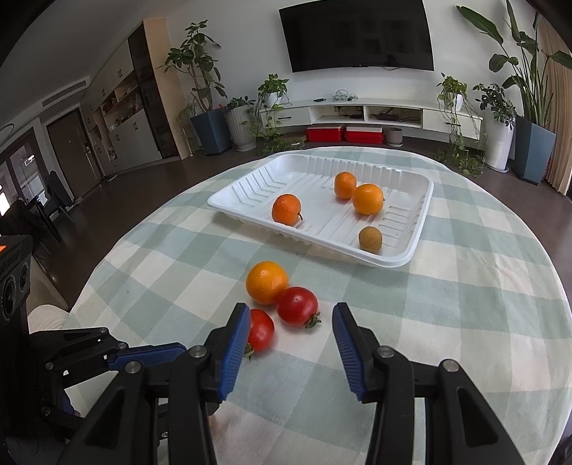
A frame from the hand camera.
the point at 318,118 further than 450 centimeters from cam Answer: No.
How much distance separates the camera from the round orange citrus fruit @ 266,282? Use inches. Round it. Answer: 7 inches.
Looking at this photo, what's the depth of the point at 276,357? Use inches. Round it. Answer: 6 inches.
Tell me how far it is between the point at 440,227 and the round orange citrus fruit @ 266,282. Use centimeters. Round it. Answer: 21 centimeters.
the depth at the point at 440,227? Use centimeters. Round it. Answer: 23 centimeters.
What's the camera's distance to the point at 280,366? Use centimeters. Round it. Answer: 15 centimeters.
